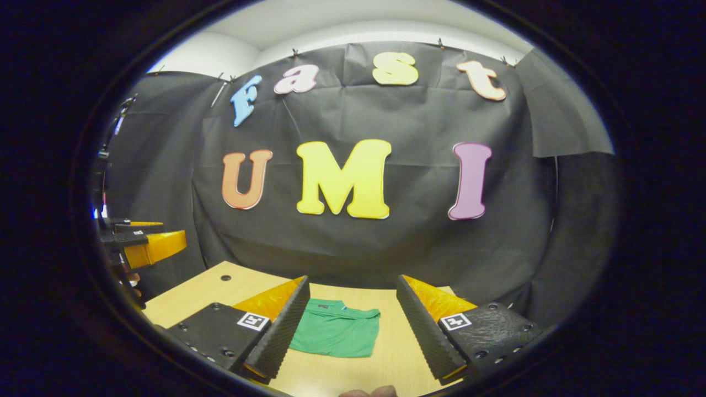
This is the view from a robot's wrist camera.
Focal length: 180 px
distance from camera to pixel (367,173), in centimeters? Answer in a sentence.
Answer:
I'd say 59.5 centimetres.
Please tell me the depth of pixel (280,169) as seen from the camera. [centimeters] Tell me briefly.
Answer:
Roughly 65.3 centimetres.
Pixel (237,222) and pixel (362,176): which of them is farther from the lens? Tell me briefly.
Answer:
pixel (237,222)
